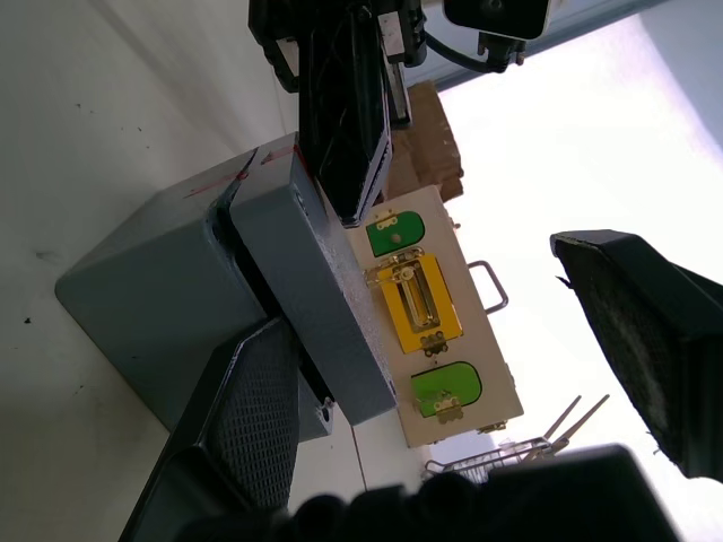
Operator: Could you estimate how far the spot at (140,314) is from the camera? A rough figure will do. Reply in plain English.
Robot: By my estimate, the spot at (140,314) is 94 mm from the camera.
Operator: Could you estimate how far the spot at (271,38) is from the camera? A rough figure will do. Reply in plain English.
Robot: By my estimate, the spot at (271,38) is 158 mm from the camera.
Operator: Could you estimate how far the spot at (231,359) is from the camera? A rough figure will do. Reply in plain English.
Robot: By my estimate, the spot at (231,359) is 75 mm from the camera.
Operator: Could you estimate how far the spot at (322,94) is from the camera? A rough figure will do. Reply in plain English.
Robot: By my estimate, the spot at (322,94) is 133 mm from the camera.
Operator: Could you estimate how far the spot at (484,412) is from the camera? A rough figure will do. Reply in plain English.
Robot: By my estimate, the spot at (484,412) is 422 mm from the camera.
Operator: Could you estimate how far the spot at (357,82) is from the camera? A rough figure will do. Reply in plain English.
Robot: By my estimate, the spot at (357,82) is 129 mm from the camera.
